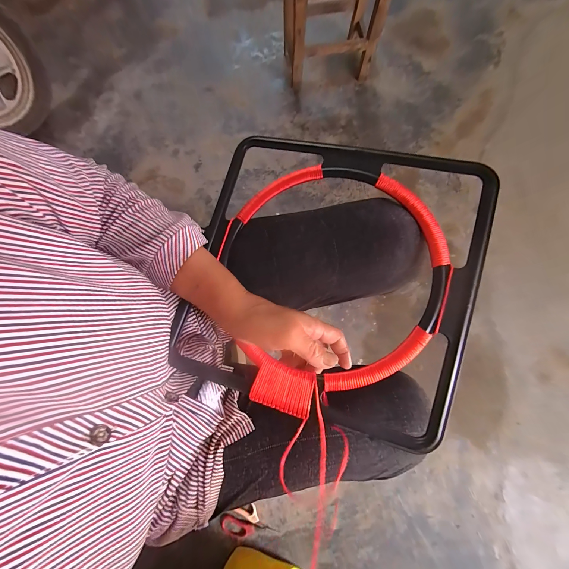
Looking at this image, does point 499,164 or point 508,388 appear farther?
point 499,164

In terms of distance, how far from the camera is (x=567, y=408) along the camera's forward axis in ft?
2.24

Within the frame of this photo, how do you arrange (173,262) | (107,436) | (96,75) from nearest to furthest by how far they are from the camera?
(107,436), (173,262), (96,75)

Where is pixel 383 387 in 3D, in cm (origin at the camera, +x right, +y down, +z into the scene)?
(13.8, 14.3, 35.3)

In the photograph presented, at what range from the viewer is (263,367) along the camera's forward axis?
0.30m

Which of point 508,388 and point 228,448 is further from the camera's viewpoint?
point 508,388

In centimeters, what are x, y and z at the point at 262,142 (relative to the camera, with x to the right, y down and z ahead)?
(-3.0, -19.6, 34.9)

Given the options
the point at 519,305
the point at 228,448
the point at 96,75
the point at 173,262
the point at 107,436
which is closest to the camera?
the point at 107,436

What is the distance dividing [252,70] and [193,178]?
49.0cm

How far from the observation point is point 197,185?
838mm

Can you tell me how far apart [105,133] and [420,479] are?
4.822ft

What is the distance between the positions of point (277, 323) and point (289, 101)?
3.226ft

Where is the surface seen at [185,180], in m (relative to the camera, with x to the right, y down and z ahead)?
(-0.334, -0.351, 0.853)

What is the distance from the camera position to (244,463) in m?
0.31

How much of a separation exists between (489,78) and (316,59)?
63.8cm

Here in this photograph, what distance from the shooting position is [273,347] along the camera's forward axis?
24.4 cm

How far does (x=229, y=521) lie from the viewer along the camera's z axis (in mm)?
626

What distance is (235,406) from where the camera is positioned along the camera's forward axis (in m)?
0.32

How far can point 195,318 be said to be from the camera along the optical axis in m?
0.33

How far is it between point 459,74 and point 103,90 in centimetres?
133.4

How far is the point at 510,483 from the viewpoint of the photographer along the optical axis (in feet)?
2.13

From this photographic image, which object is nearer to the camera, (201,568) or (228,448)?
(228,448)

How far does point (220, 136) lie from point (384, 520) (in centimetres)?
121.1
